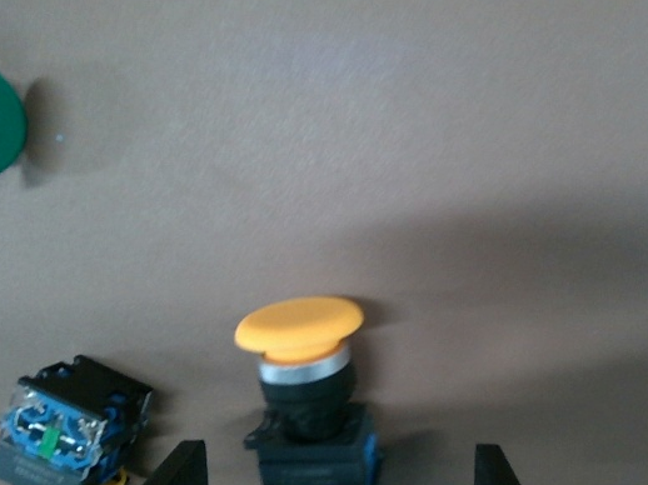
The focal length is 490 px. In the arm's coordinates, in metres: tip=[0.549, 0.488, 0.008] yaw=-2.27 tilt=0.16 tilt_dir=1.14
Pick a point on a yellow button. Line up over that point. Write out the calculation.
Yellow button: pixel (303, 410)
Where the gripper would land: (345, 456)
Gap right in the picture ≈ -0.009 m
Gap up in the picture ≈ 0.024 m
Picture right, in the arm's axes = (cos(yaw), sin(yaw)) = (cos(-2.27), sin(-2.27)) = (-0.644, -0.765)
Picture up, in the arm's axes = (-sin(yaw), cos(yaw)) = (0.765, -0.644)
Move = gap right × picture right + gap up × picture up = -0.009 × (-0.644, -0.765) + 0.024 × (0.765, -0.644) = (0.024, -0.009) m
New position = tip + move = (0.549, 0.488) + (0.024, -0.009) = (0.573, 0.479) m
Distance to move = √(0.024² + (-0.009)²) = 0.026 m
Lined up before the move (within 0.02 m)? 0.026 ≥ 0.02, so no
